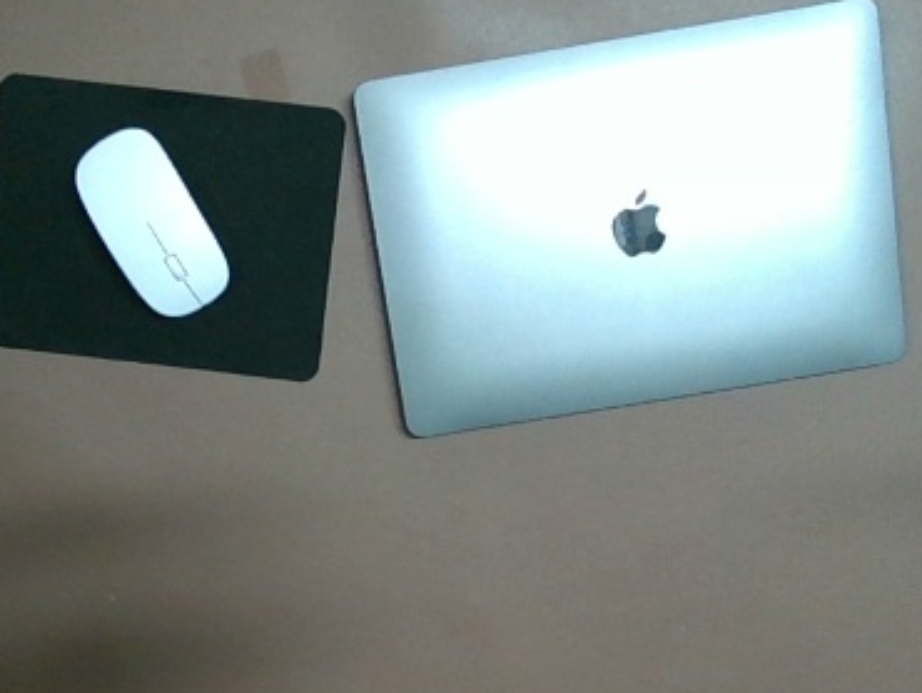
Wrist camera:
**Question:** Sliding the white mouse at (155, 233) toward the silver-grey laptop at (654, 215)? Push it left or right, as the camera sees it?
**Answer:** right

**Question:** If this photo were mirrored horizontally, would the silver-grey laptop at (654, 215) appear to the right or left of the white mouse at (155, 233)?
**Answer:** left

